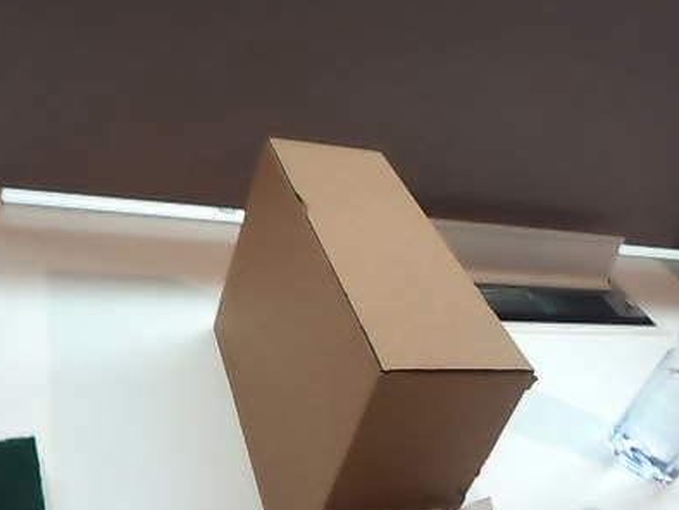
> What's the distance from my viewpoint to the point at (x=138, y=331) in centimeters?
59.4
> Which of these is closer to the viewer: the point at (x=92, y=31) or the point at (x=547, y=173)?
point at (x=92, y=31)
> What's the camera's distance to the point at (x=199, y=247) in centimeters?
71.5
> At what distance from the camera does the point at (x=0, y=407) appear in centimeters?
49.6
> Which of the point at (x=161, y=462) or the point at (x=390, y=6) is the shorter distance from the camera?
point at (x=161, y=462)
